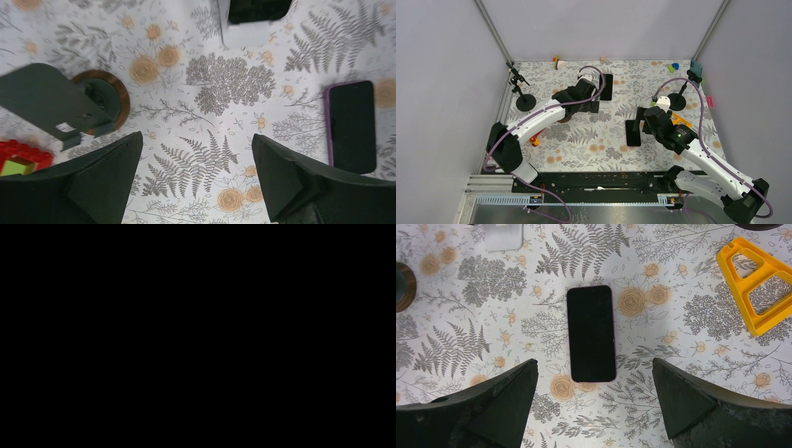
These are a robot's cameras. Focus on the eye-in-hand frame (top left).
Moving forward 20 millimeters along where it's aimed, does the hand stay short of the dark phone stand near column 42, row 96?
Answer:
Yes.
You're trying to reach the dark phone stand near column 42, row 96. Move left or right? Tell me briefly.
Answer:
Left, I think.
